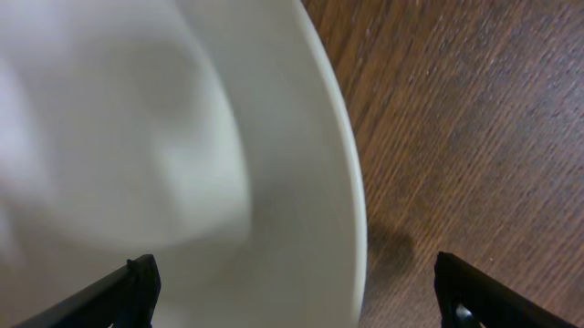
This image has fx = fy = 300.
**Question:** To reach the white bowl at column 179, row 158, how far do I go left or right, up or down, forward or back, in m?
**Answer:** 0.046 metres to the left, then 0.022 metres up, then 0.040 metres forward.

